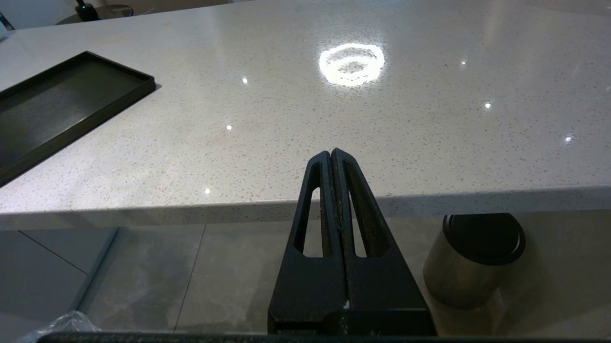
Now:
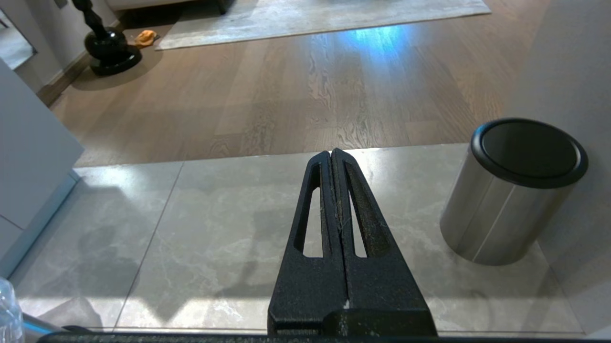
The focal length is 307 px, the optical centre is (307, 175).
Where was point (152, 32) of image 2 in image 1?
hidden
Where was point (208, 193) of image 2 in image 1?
[233, 239]
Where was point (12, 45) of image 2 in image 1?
hidden
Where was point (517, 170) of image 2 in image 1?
[475, 248]
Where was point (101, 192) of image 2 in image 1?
[142, 236]
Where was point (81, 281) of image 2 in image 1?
[135, 316]
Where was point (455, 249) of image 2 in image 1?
[433, 294]
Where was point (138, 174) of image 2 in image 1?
hidden
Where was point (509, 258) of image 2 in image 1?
[474, 304]
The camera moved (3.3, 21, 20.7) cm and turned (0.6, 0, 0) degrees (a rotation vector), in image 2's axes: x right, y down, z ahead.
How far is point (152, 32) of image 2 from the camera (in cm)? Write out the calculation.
Same point in image 1: hidden, so can't triangulate
Depth ≈ 186.8 cm
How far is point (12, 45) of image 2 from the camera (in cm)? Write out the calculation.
Same point in image 1: hidden, so can't triangulate
Depth ≈ 144.3 cm
